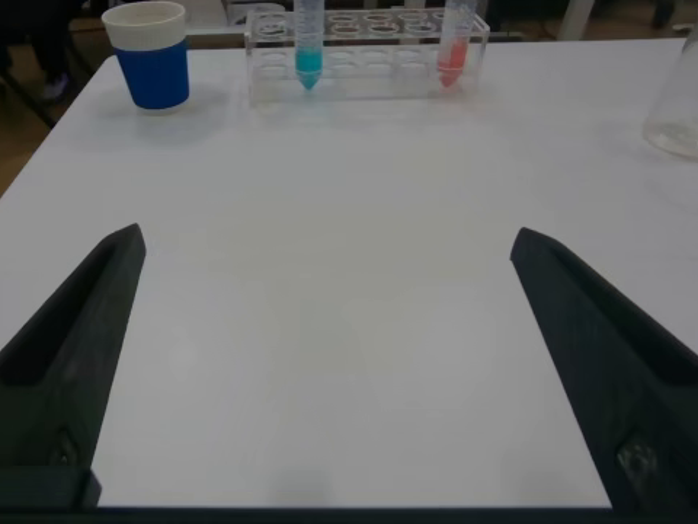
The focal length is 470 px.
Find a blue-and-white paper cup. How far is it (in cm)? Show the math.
Pixel: (151, 73)
Opposite edges: (118, 58), (185, 55)
Apparent size = sqrt((185 - 118)**2 + (58 - 55)**2) = 67 px
Real size ~ 6.3 cm
Distance = focal length * real size / apparent size = 470 * 6.3 / 67 = 44.2 cm
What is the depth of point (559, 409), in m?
0.24
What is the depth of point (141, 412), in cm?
24.4
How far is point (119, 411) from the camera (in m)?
0.24
